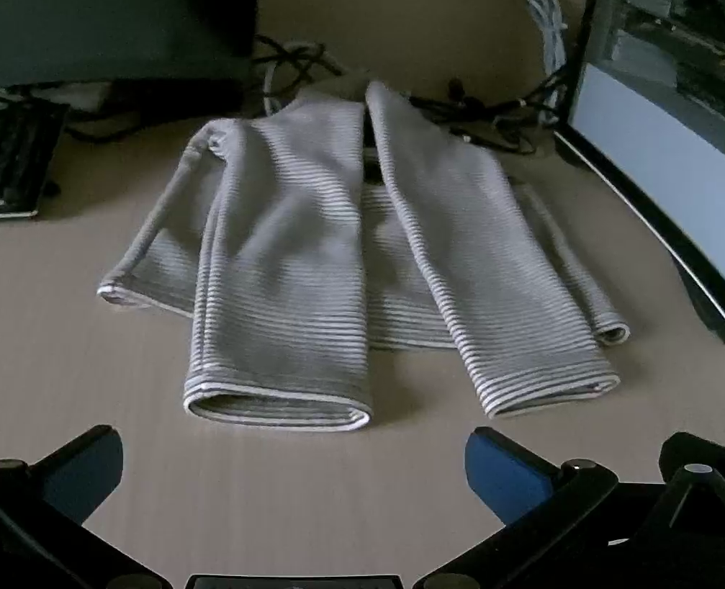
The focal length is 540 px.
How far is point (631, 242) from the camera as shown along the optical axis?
0.477 meters

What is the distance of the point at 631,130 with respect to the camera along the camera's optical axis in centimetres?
49.0

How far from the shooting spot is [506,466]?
0.375 feet

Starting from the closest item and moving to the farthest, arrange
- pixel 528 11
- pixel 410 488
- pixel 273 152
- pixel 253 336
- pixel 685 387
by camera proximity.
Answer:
1. pixel 410 488
2. pixel 253 336
3. pixel 685 387
4. pixel 273 152
5. pixel 528 11

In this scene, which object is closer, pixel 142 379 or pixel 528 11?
pixel 142 379

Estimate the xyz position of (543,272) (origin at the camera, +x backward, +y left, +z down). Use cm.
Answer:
(-36.6, -12.8, -1.6)

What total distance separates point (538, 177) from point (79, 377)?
0.477 meters

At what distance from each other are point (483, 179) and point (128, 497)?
369 millimetres

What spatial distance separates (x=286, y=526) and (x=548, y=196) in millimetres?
421

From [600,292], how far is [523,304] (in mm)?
71

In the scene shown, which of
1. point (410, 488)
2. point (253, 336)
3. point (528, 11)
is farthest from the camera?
point (528, 11)

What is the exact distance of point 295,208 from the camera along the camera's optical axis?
0.385 meters

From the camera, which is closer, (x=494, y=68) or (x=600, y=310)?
(x=600, y=310)

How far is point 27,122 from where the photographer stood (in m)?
0.375

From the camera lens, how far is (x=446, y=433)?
27.4cm

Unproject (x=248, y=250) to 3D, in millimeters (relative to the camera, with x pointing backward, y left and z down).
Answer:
(-336, 71, -28)

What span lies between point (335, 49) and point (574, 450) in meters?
0.494

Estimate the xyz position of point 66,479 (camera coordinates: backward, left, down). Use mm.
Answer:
(-92, 58, 38)

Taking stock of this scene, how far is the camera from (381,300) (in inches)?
13.10

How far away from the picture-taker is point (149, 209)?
0.387 meters

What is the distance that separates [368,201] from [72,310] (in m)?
0.232

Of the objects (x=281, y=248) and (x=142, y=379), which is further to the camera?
(x=281, y=248)

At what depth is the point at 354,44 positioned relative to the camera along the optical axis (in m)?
0.576
